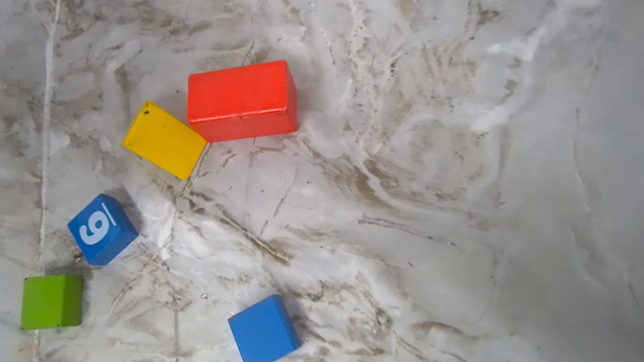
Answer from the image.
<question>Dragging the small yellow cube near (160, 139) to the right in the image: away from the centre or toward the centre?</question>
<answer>Toward the centre.</answer>
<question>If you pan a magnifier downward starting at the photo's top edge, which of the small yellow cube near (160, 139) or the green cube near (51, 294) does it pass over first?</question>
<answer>The small yellow cube.</answer>
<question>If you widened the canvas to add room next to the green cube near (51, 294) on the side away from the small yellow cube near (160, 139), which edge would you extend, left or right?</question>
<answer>Left.</answer>
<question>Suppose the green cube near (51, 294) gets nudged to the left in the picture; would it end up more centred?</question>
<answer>No.</answer>
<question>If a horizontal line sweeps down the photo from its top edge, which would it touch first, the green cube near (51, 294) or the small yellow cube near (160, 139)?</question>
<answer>The small yellow cube.</answer>
